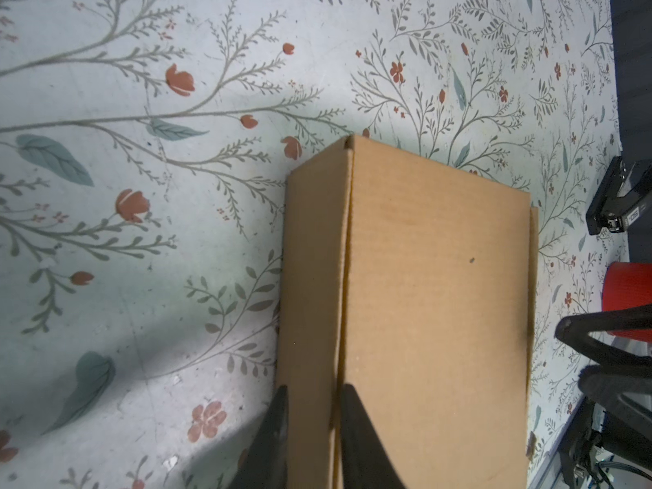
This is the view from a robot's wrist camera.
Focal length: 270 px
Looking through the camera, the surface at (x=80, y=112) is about 9.6 centimeters away.
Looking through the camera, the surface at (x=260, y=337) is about 13.5 centimeters away.
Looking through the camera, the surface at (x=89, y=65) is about 9.6 centimeters away.
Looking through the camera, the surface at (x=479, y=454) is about 14.4 centimeters away.
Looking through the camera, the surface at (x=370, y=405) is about 10.4 centimeters away.
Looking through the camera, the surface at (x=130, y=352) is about 10.5 centimeters away.
